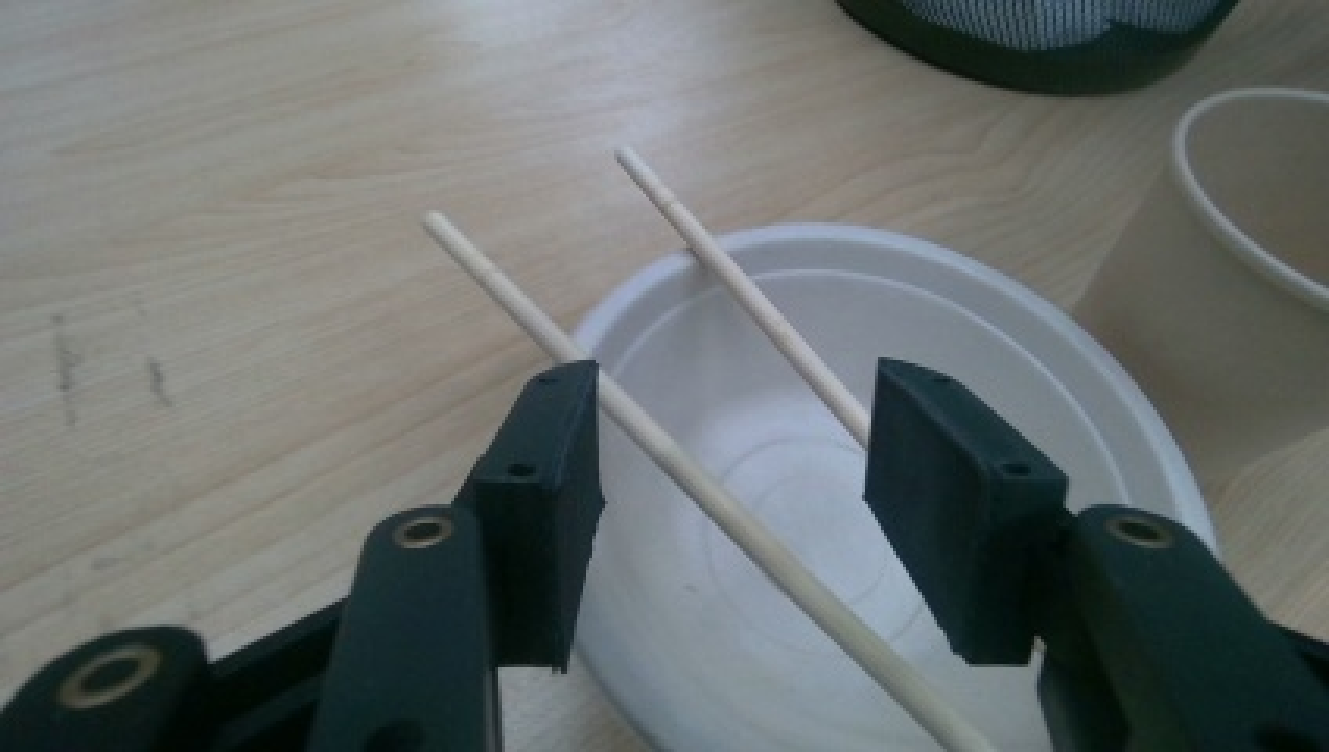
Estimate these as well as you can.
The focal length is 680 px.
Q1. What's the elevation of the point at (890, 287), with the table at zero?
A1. About 0.043 m.

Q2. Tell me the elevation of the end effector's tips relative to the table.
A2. About 0.068 m.

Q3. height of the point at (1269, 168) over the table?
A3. About 0.066 m.

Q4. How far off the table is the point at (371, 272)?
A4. About 0.000 m.

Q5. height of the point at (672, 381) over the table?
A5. About 0.024 m.

